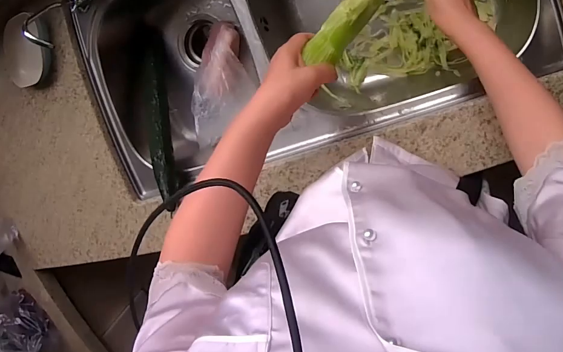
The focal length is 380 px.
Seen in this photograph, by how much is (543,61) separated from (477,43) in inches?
8.21

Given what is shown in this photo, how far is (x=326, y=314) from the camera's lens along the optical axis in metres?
0.222

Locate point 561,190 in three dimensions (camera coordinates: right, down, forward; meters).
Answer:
(0.229, 0.019, 0.246)

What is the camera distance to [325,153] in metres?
0.542

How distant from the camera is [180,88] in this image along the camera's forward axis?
75.2cm

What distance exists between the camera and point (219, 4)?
2.191 feet

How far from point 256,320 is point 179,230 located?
17.9cm

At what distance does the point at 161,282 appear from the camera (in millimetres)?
358

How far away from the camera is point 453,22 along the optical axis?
1.300ft

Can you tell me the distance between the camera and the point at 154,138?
25.50 inches

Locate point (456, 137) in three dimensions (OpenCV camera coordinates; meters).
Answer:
(0.241, -0.051, 0.476)

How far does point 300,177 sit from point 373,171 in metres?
0.210

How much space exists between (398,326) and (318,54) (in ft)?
1.047

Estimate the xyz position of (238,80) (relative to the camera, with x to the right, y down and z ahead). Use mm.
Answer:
(-79, -167, 653)

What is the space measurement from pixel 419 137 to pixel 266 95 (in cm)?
23.5

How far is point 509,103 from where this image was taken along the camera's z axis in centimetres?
34.4

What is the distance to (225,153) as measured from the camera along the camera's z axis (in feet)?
1.285

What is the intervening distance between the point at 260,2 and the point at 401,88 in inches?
12.26
